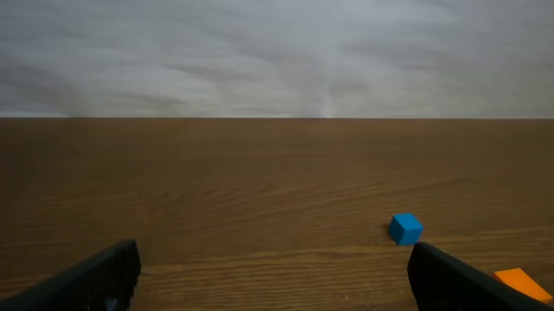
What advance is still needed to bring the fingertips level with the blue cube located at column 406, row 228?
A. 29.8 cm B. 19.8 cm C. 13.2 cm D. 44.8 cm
B. 19.8 cm
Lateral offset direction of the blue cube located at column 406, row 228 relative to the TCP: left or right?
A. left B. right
B. right
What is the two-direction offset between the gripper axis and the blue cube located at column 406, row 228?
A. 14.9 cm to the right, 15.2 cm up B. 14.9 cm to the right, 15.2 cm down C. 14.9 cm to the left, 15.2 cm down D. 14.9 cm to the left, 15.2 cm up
B. 14.9 cm to the right, 15.2 cm down
